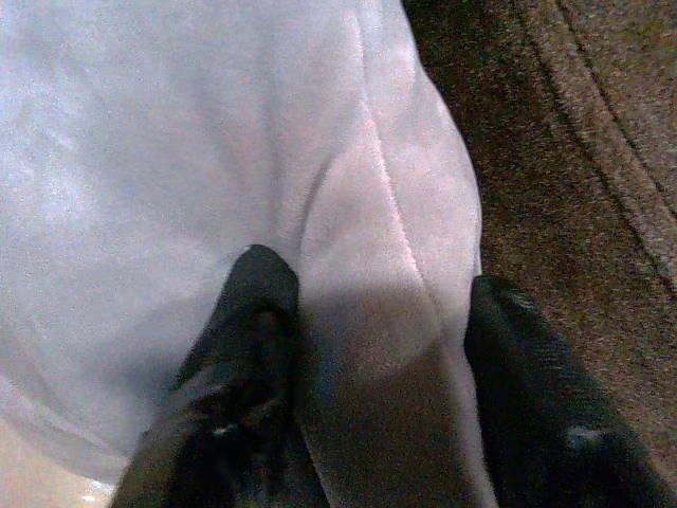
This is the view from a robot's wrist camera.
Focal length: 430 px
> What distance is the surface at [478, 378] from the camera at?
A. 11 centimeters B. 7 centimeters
B. 7 centimeters
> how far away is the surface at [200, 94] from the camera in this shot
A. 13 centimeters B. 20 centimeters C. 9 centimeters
C. 9 centimeters
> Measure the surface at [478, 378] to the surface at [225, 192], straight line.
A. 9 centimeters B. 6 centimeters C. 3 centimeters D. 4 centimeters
B. 6 centimeters
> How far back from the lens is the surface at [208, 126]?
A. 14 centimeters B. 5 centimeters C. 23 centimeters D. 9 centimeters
D. 9 centimeters
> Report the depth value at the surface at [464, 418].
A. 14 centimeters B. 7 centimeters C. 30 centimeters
B. 7 centimeters
